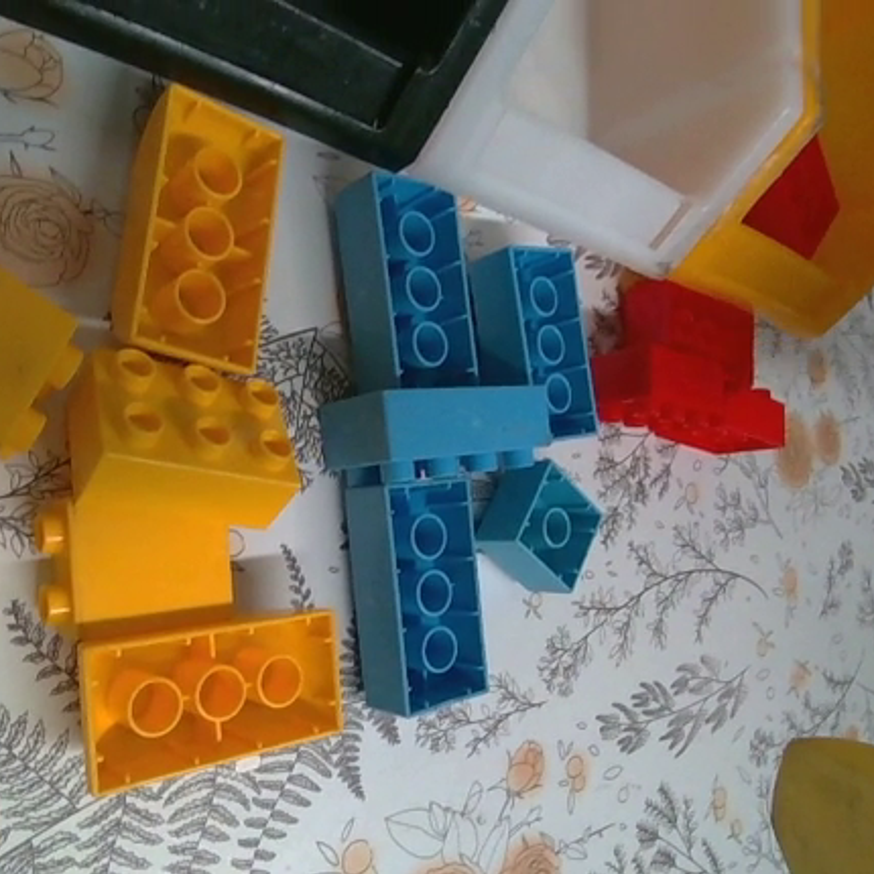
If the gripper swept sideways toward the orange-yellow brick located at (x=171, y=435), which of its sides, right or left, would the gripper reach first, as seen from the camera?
right

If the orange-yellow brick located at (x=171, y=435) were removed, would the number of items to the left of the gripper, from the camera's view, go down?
yes

